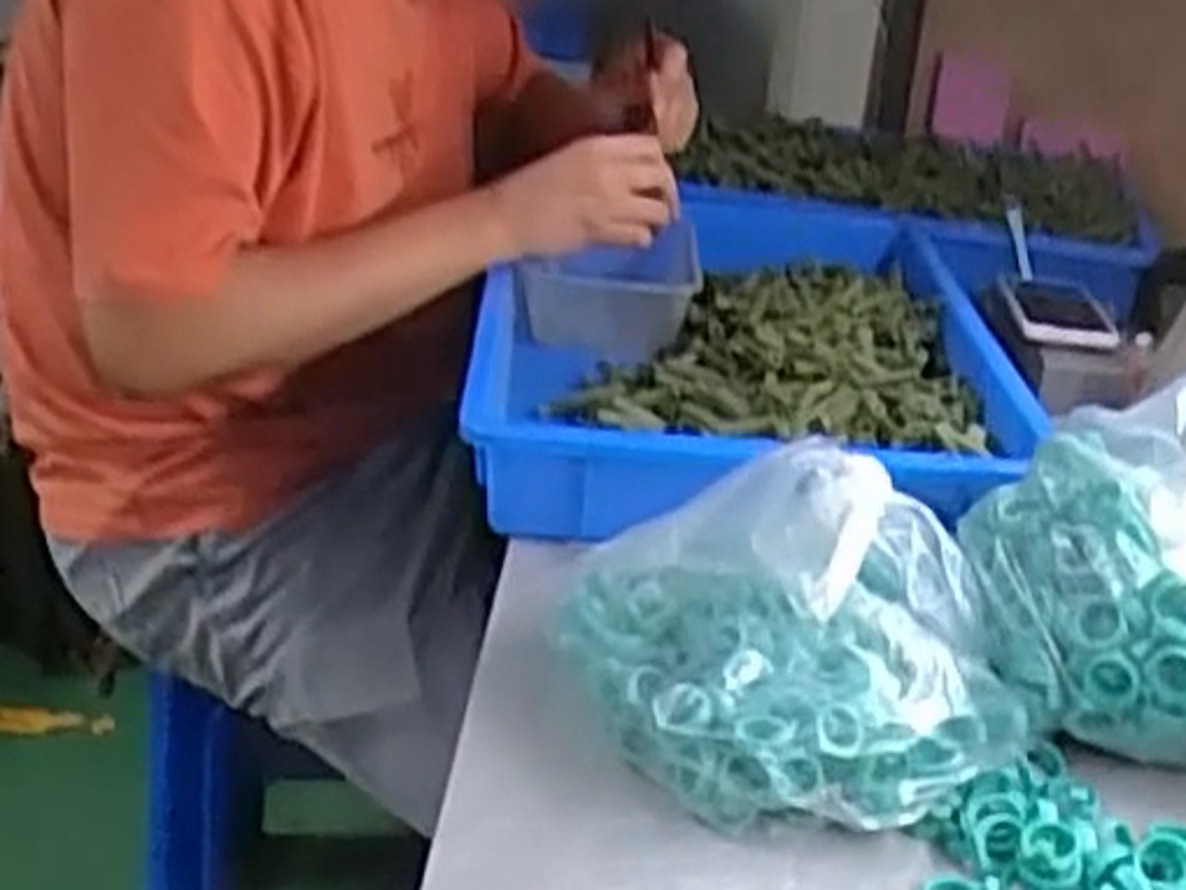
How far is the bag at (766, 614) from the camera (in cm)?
72.5
